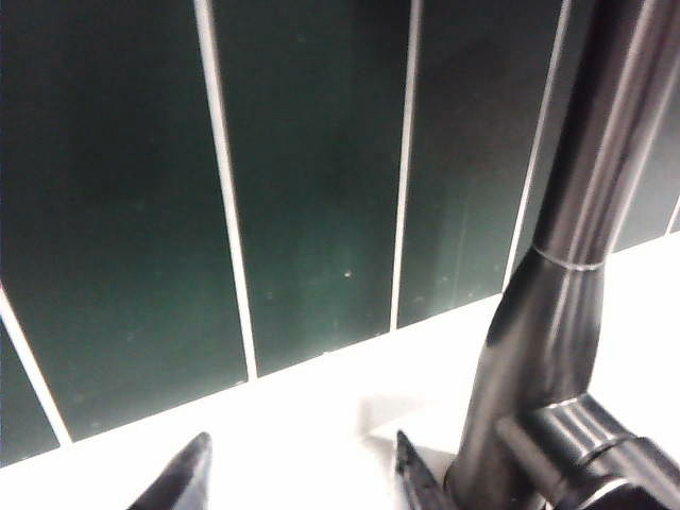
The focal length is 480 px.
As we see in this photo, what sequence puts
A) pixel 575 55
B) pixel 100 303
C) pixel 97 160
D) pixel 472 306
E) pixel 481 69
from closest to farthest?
pixel 97 160 < pixel 100 303 < pixel 481 69 < pixel 575 55 < pixel 472 306

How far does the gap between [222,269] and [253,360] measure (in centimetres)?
5.3

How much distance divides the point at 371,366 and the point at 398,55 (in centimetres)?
15.0

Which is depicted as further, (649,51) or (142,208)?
(142,208)

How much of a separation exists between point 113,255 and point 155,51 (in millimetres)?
70

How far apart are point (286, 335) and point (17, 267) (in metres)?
0.109

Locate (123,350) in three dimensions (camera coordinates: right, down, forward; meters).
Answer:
(-0.088, 0.037, 0.190)

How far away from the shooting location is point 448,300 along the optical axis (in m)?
0.272

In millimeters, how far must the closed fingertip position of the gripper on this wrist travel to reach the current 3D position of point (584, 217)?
109

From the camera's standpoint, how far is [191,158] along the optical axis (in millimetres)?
167

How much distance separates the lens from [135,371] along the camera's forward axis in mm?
197

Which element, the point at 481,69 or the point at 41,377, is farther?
the point at 481,69

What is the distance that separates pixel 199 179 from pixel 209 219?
1.6cm

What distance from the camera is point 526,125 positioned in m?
0.236

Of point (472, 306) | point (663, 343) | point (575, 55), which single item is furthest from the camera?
point (663, 343)

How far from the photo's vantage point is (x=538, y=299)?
16.6cm

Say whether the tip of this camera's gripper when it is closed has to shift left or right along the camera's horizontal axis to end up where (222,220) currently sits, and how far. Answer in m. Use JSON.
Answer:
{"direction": "left", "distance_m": 0.039}

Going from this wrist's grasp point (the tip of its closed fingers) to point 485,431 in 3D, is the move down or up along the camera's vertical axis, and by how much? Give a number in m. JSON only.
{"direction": "down", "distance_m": 0.033}

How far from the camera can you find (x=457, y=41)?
0.641ft

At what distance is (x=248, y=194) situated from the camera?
183 mm

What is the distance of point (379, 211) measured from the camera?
0.217 metres

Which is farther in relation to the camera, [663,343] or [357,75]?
[663,343]

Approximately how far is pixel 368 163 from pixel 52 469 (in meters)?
0.179

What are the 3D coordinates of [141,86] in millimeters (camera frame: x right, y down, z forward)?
(-64, -53, 150)

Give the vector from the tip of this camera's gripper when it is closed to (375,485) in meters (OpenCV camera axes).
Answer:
(0.023, 0.077, 0.148)

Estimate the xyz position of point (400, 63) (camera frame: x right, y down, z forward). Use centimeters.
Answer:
(2.0, -7.5, 18.7)

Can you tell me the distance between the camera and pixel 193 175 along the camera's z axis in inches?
6.70
